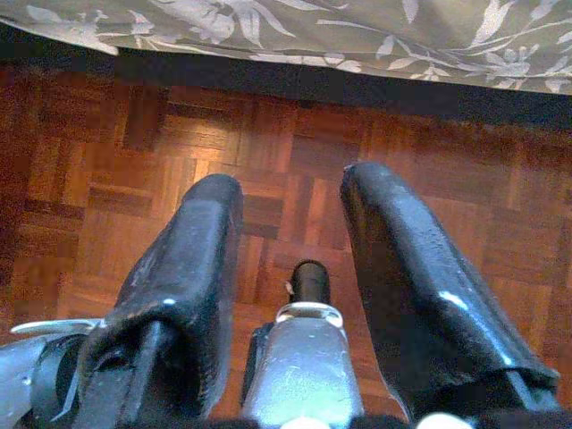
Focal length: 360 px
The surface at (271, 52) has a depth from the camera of 49.4 cm.
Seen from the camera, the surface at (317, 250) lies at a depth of 68.9 cm.
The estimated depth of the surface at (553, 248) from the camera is 67.5 cm.
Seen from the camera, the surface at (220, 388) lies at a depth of 7.9 cm.
